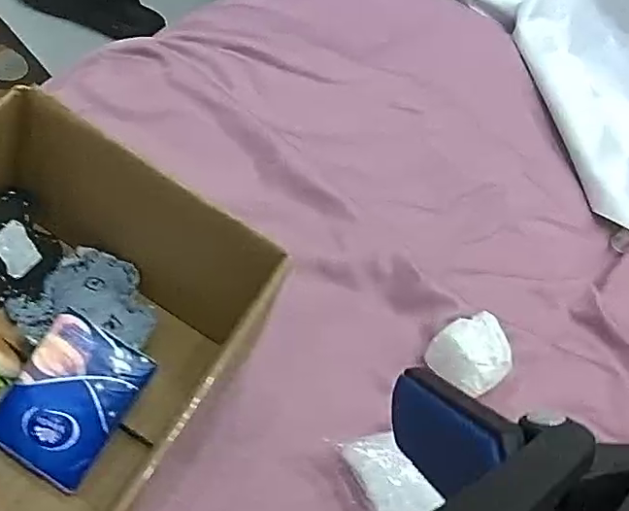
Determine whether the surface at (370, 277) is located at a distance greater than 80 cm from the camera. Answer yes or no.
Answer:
No.
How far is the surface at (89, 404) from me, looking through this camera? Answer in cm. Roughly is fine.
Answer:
About 30 cm.
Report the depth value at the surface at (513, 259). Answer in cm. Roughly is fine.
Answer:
Close to 50 cm.
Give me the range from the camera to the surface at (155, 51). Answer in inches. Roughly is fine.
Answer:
Around 19 in.
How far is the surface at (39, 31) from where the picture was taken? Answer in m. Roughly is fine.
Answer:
1.13 m or so.
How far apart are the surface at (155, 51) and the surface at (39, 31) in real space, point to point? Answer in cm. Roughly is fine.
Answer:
Looks like 76 cm.
